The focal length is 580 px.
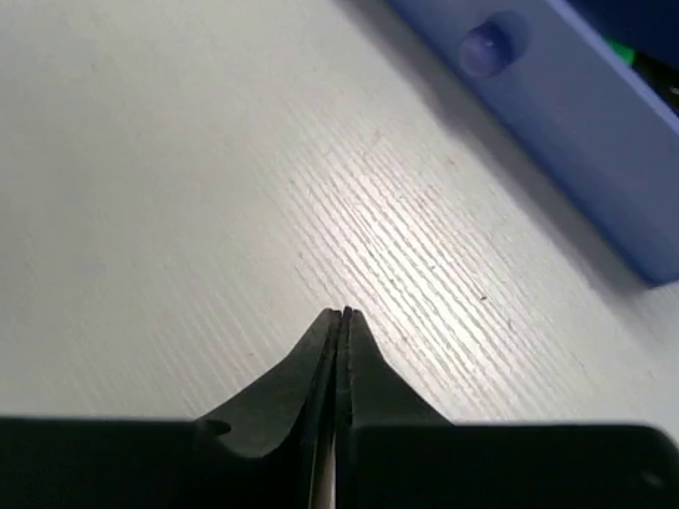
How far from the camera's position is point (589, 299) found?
227 millimetres

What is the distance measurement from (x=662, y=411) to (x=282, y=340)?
150 millimetres

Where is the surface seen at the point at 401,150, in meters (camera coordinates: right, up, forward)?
(0.026, 0.044, 0.243)

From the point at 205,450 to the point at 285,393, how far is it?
5.2cm

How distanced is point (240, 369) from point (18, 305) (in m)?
0.092

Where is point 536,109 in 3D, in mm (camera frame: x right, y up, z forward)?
(76, 56, 218)

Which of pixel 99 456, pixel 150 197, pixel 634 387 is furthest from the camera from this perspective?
pixel 150 197

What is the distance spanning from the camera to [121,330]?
227mm

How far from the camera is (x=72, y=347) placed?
22.6cm

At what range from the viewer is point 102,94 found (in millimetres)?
251

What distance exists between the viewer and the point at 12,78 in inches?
9.98

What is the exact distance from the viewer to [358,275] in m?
0.231

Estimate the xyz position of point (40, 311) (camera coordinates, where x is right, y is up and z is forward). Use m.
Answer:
(-0.117, -0.022, 0.229)

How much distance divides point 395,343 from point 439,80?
116mm

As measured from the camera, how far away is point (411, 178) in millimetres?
240

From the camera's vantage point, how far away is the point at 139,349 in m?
0.225

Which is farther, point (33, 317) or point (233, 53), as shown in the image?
point (233, 53)

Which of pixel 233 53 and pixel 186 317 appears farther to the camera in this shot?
pixel 233 53

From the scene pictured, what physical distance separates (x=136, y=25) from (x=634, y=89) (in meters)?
0.207

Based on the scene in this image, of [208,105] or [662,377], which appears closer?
[662,377]

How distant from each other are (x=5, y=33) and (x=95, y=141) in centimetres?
6.8

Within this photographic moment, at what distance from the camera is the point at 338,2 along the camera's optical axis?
0.855 feet

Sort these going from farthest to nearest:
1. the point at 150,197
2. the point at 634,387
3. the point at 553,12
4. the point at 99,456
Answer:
the point at 150,197, the point at 634,387, the point at 553,12, the point at 99,456
